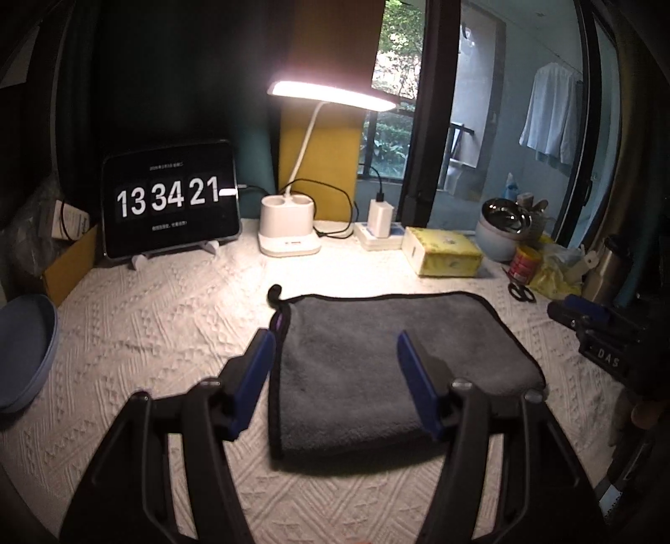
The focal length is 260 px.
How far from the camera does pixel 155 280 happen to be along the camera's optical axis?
1.000 ft

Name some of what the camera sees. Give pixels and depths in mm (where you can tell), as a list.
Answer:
- charger (379, 218): 430 mm
- lit desk lamp (289, 234): 433 mm
- grey towel (377, 356): 245 mm
- blue plate (23, 347)
- tablet clock (170, 205): 350 mm

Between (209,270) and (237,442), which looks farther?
(209,270)

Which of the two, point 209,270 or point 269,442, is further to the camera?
point 209,270

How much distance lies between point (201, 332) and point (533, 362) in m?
0.388

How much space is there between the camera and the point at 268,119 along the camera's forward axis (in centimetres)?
36.7

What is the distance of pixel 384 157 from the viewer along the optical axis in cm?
215.1

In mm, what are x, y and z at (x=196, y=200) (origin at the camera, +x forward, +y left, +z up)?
(373, 227, 116)

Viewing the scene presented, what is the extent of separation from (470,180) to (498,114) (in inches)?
29.02

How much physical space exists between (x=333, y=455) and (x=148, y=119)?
552mm

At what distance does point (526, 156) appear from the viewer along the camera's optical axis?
1.749 meters

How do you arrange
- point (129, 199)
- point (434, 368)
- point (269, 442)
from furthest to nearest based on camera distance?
point (129, 199)
point (269, 442)
point (434, 368)

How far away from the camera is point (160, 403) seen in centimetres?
6.5

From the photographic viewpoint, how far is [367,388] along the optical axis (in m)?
0.210

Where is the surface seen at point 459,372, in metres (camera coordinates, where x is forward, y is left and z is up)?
(0.226, -0.130, -0.105)

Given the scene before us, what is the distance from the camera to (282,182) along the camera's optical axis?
0.440 m

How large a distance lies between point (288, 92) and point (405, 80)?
240.0 centimetres

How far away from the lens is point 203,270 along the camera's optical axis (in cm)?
34.2
